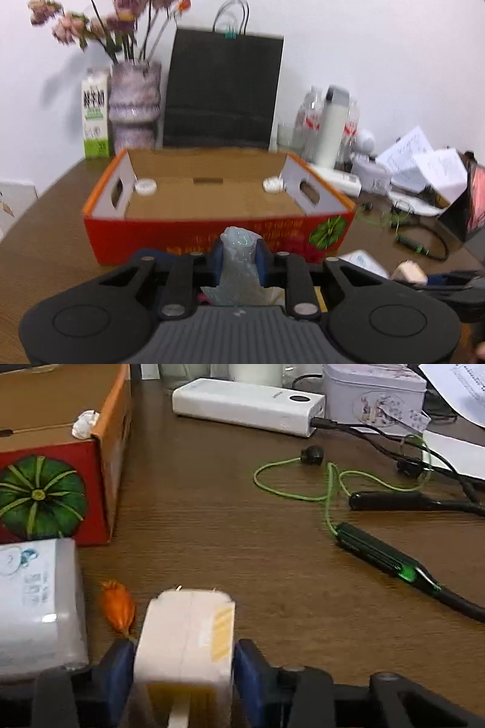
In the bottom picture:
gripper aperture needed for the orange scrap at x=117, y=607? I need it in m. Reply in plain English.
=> A grasp on the orange scrap at x=117, y=607 requires a jaw opening of about 0.017 m.
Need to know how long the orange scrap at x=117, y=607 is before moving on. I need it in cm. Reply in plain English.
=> Lengthwise, the orange scrap at x=117, y=607 comes in at around 2.9 cm.
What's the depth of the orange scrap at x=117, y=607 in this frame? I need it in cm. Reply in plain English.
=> The estimated depth of the orange scrap at x=117, y=607 from the camera is 19.8 cm.
